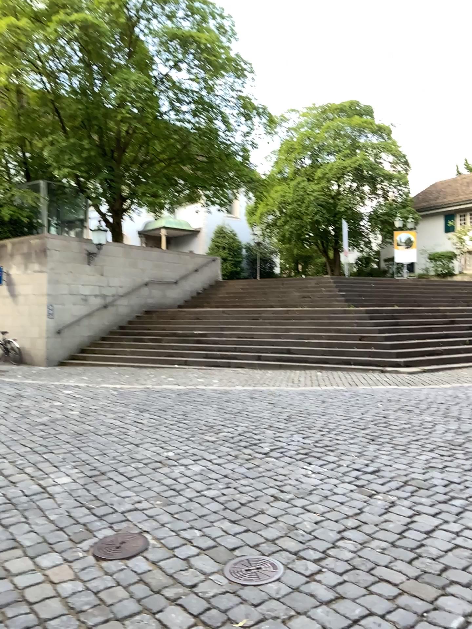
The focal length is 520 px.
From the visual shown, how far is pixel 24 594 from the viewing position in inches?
96.9

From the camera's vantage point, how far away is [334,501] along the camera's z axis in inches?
137

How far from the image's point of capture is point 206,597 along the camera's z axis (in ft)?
7.85

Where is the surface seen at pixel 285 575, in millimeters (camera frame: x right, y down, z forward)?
(235, 1281, 2562)

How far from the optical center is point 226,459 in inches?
176

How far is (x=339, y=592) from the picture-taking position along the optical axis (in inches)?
94.5

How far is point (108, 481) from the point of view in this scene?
3.95 metres

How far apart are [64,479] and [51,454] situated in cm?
71

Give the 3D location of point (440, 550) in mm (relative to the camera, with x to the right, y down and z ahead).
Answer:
(1066, 1248, 2754)

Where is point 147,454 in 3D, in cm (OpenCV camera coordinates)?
(-79, 125, 462)

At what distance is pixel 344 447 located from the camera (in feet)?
15.5

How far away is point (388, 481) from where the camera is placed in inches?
150

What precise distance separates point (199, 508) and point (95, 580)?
954mm

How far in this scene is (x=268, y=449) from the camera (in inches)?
187
